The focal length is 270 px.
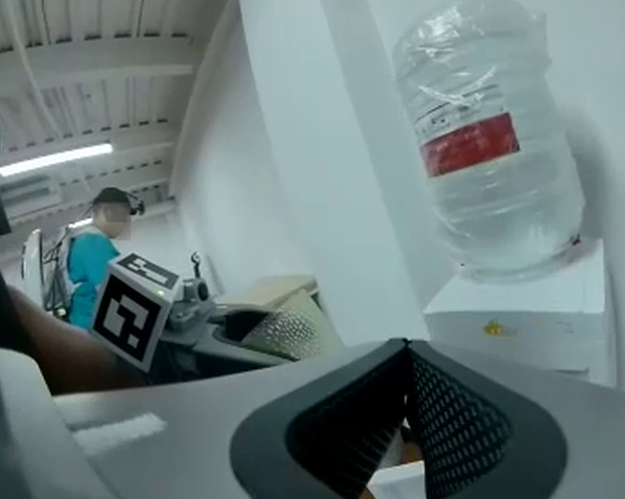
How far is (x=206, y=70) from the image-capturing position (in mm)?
2482

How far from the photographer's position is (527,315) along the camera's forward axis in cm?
29.5

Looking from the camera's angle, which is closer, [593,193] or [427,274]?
[593,193]

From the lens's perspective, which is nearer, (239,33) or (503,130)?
(503,130)

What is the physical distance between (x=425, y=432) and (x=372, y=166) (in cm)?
70.2

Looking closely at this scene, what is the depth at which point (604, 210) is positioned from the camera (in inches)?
14.64

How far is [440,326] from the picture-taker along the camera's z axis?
1.454 ft

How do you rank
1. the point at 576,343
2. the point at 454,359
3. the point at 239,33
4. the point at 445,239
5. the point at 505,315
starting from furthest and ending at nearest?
the point at 239,33
the point at 445,239
the point at 505,315
the point at 576,343
the point at 454,359

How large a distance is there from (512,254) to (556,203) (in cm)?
10.8

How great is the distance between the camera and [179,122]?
12.759 feet

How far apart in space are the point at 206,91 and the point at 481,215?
3055 millimetres

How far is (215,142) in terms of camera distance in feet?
8.81

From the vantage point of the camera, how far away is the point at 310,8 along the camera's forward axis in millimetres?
729

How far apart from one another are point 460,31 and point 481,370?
1.424ft

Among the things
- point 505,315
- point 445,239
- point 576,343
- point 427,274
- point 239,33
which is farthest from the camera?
point 239,33

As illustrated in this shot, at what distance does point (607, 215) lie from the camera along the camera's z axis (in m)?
0.37

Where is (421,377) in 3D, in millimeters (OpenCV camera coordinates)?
(36, 47, 90)

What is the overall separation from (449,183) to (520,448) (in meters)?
0.40

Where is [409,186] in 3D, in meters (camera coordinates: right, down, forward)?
(0.270, -0.180, 0.742)

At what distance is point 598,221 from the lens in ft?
1.27

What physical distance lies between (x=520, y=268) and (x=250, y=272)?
266.6 cm

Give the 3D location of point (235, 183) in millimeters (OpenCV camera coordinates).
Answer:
(-683, -561, 2474)

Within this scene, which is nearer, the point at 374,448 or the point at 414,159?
the point at 374,448
